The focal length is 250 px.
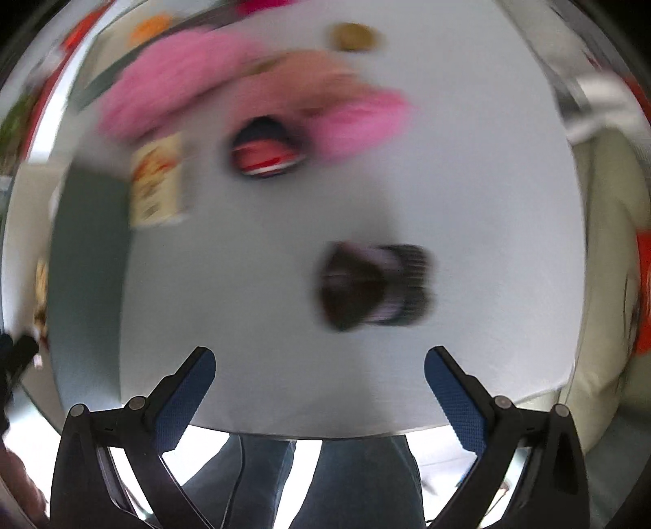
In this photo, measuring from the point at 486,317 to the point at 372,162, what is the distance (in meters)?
0.176

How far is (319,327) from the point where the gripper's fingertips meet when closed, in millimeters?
74

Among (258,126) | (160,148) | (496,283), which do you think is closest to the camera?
(258,126)

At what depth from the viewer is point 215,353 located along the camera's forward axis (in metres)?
0.208

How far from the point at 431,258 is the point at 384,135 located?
111 millimetres

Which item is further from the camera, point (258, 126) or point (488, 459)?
point (258, 126)

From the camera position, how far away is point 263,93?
13.7 centimetres

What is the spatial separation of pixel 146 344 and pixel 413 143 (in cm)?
32.6

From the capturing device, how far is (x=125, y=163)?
0.632ft

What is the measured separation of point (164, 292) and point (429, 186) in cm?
25.8

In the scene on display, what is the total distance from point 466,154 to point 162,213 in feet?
0.919

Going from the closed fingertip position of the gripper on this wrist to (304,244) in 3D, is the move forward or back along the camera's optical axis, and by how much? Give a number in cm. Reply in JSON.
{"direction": "forward", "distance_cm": 6.8}

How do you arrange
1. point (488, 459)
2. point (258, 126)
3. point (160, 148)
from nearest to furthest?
point (488, 459) < point (258, 126) < point (160, 148)

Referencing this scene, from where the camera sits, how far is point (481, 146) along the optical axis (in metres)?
0.183

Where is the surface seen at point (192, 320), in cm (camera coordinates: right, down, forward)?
(-11.6, 3.8, 20.6)

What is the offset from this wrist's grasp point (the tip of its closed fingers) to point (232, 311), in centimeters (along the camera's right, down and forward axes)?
(-7.5, -0.9, 7.5)

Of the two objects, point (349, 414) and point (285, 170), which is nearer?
point (285, 170)

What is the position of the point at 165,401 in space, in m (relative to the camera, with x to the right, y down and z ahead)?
(-0.052, 0.041, 0.065)

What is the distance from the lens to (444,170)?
18.7 centimetres

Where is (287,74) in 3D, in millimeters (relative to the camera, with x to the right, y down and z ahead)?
(-23, -151, 137)

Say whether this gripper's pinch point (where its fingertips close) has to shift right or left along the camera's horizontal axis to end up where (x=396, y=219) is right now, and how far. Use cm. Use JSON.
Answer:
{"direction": "right", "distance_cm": 6.1}

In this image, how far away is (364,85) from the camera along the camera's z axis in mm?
143

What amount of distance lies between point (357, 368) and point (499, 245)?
176 mm

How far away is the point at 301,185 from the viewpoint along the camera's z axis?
0.193 meters

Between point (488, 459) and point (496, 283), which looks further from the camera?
point (496, 283)

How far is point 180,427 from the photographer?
2.74 inches

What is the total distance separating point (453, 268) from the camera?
0.195m
